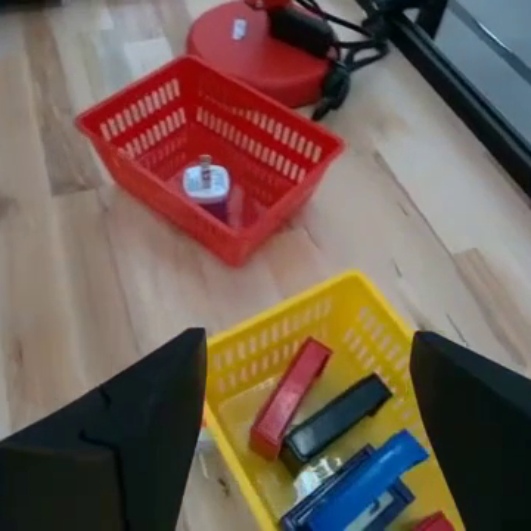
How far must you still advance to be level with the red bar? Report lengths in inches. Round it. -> 4in
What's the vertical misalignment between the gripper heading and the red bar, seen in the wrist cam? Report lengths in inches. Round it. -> Down: 4in
